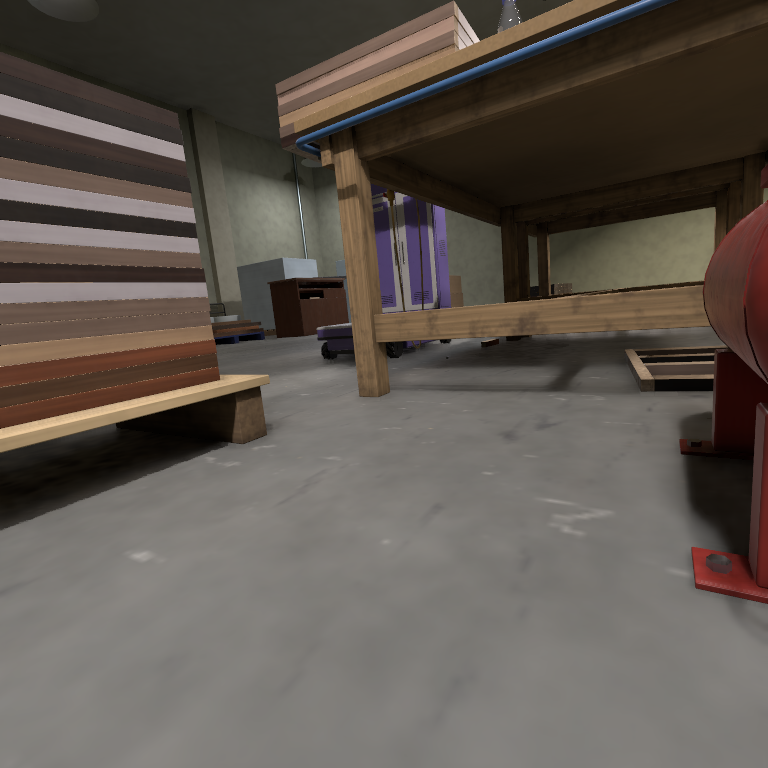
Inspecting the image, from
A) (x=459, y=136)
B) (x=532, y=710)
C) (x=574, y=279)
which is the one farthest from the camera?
(x=574, y=279)

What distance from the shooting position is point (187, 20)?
18.520ft

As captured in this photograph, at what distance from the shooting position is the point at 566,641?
31.9 cm

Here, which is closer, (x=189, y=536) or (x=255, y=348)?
(x=189, y=536)

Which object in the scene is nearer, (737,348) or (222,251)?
(737,348)

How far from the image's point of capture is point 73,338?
0.713m

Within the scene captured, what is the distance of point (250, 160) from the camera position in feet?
30.246

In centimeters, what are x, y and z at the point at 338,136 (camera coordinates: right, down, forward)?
(-12.3, -67.2, 117.2)

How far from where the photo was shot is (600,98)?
3.781ft

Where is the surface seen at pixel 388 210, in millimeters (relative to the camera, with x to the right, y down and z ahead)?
(28, -1071, 2665)

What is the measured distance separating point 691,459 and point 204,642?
65.4cm

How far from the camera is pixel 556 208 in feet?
7.490

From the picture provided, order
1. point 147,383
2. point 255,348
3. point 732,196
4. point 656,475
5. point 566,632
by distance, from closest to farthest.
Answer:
point 566,632 → point 656,475 → point 147,383 → point 732,196 → point 255,348

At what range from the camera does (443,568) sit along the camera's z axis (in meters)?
0.421

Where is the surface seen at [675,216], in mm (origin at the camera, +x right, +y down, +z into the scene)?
(4838, -2780, 7168)

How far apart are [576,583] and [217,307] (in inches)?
356.72

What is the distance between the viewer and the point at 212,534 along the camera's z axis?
0.535m

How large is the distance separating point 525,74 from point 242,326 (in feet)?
17.115

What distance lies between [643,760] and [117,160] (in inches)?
39.72

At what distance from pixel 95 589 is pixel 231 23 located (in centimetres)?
754.4

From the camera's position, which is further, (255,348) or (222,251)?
(222,251)

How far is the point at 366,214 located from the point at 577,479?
0.921 meters

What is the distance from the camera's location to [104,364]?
75.1 cm
